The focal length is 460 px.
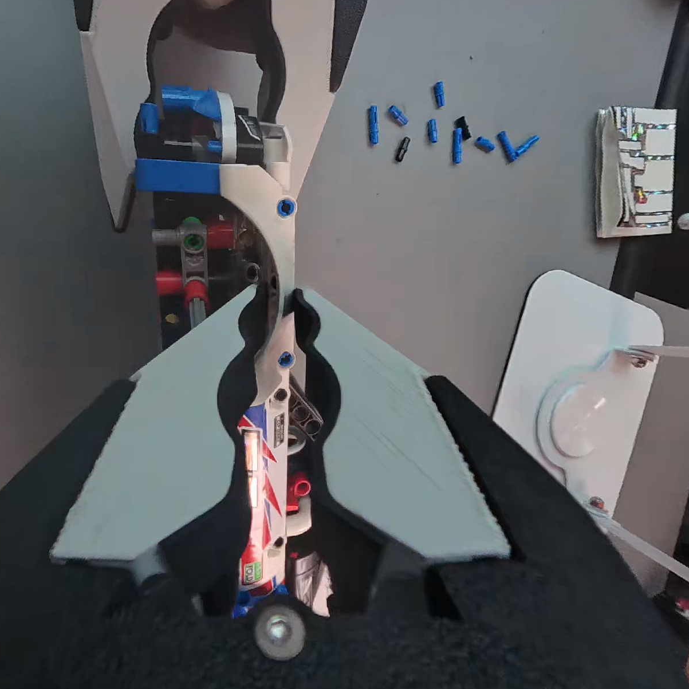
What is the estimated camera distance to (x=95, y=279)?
245 millimetres

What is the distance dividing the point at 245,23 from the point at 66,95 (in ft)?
0.372

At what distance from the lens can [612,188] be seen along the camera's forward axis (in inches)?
15.90

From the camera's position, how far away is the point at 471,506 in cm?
7.4

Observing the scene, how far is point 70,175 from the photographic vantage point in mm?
233

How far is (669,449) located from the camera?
50.0 cm

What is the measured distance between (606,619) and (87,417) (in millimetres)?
84

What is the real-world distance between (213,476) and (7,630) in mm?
32

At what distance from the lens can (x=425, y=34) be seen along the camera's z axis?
323mm

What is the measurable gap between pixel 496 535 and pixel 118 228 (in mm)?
164

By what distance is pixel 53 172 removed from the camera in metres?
0.229

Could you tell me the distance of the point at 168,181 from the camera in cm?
12.4

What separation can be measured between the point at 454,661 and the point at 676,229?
1.712ft

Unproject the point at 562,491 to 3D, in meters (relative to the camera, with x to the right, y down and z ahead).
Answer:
(0.033, 0.023, 0.078)

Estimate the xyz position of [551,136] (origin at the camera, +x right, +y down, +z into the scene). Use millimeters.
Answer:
(157, -165, 384)

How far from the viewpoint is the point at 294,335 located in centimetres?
14.9

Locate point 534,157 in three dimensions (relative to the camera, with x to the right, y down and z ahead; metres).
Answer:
(0.143, -0.147, 0.380)
